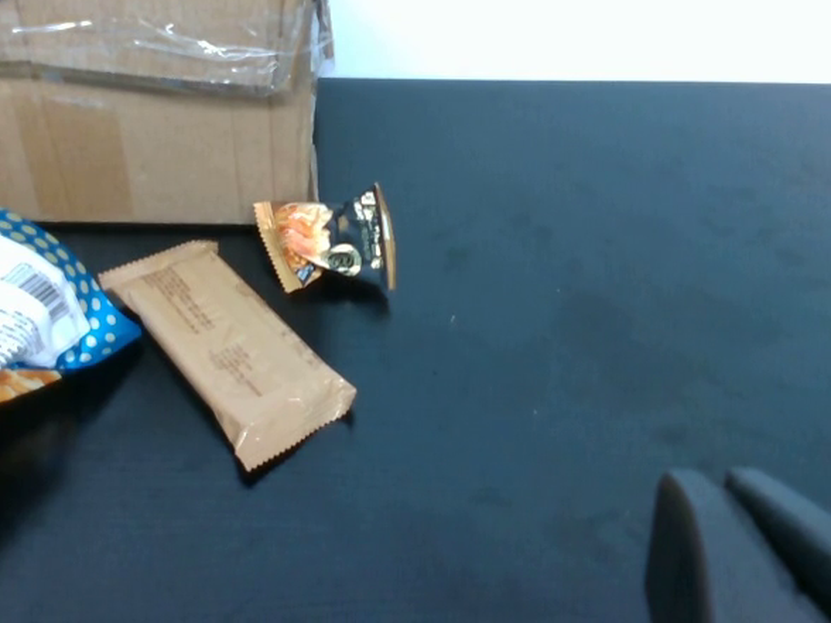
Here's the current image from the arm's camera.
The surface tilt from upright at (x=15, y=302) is 68°.
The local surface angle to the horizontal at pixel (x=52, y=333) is 76°.
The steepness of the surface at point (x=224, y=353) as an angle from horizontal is 1°.
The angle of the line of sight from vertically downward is 48°.
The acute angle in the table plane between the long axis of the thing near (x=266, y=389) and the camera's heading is 45°.
